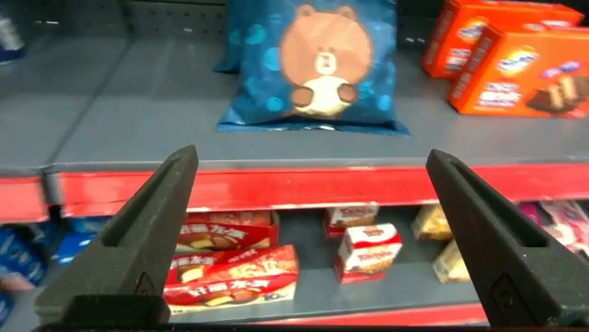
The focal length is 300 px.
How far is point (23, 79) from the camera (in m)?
0.359
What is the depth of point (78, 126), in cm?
30.8
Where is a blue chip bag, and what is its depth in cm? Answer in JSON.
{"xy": [317, 75], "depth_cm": 27.7}
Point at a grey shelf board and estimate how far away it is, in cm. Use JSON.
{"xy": [158, 107], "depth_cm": 34.0}
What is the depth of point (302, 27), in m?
0.264
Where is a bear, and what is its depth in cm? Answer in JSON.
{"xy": [326, 44], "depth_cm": 27.0}
